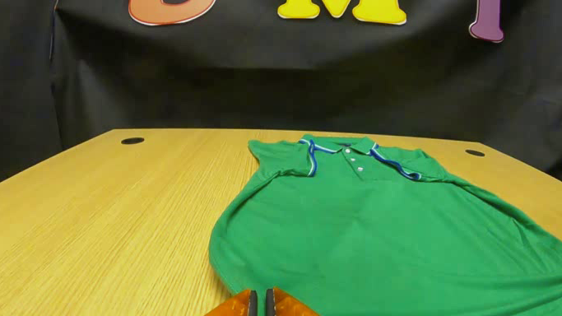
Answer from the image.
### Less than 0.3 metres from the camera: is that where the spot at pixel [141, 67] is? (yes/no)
no

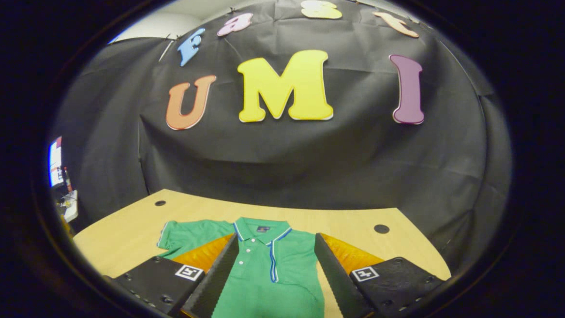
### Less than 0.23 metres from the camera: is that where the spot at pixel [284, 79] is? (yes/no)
no

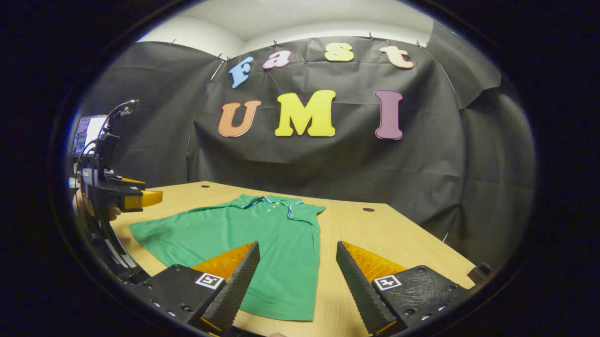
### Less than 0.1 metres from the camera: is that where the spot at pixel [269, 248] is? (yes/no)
no

